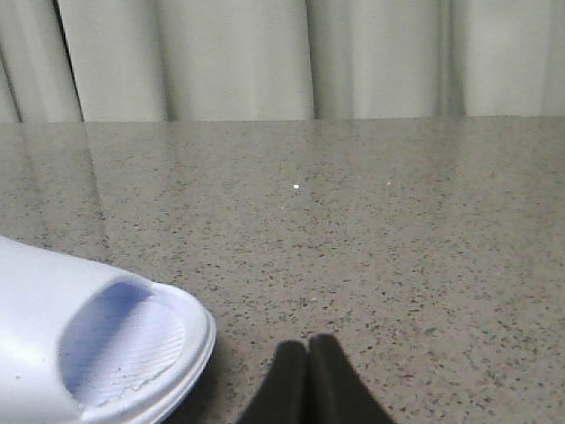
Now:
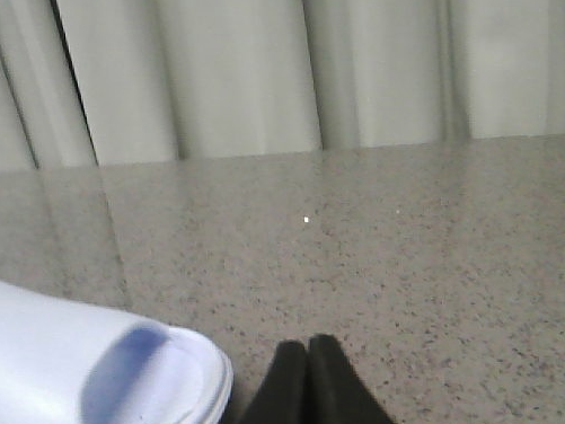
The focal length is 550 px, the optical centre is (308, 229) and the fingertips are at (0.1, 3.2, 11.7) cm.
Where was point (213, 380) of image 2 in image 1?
[196, 337]
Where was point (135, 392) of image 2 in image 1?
[115, 345]
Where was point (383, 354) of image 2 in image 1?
[368, 321]
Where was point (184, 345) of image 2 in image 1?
[167, 301]
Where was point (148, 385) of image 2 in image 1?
[128, 338]
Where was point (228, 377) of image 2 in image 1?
[211, 334]
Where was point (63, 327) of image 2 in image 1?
[43, 276]
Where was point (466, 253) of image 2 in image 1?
[456, 227]
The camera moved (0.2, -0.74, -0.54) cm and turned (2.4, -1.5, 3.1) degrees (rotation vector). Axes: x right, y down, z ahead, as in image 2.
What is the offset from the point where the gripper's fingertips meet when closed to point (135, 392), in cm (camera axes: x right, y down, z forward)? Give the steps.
In image 1: (115, 345)
Lens distortion: small
With the camera's turn undone = (115, 345) rotated by (-2.4, 1.5, -3.1) degrees = (136, 378)
Disparity in y = 378 − 392 = -14 px
Pixels from centre = 378 − 229 = 149 px
Depth = (focal length × move down − pixels from centre × move ahead) / disparity = (550 × (-0.74) − 149 × (-0.54)) / (-14) = (-407 − (-80.46)) / (-14) = -326.54 / (-14) = 23.3 cm
Right of the camera = (x − centre x) × depth / focal length = (135 − 308) × 23.3 / 550 = -7.3 cm
Down from the camera = (y − centre y) × depth / focal length = (392 − 229) × 23.3 / 550 = 6.9 cm
Offset = (right, down, depth) − fingertips = (-7.3, 6.9, 23.3) − (0.1, 3.2, 11.7) = (-7.4, 3.7, 11.6) cm
If I closed now, would that point be between the fingertips? no
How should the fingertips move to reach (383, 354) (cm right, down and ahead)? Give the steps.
In image 1: (368, 321)
Lens distortion: small
With the camera's turn undone = (368, 321) rotated by (-2.4, 1.5, -3.1) degrees = (389, 341)
Disparity in y = 341 − 354 = -13 px
Pixels from centre = 341 − 229 = 112 px
Depth = (focal length × move down − pixels from centre × move ahead) / disparity = (550 × (-0.74) − 112 × (-0.54)) / (-13) = (-407 − (-60.48)) / (-13) = -346.52 / (-13) = 26.7 cm
Right of the camera = (x − centre x) × depth / focal length = (383 − 308) × 26.7 / 550 = 3.6 cm
Down from the camera = (y − centre y) × depth / focal length = (354 − 229) × 26.7 / 550 = 6.1 cm
Offset = (right, down, depth) − fingertips = (3.6, 6.1, 26.7) − (0.1, 3.2, 11.7) = (3.5, 2.9, 15.0) cm
If I closed now, would that point be between the fingertips? no
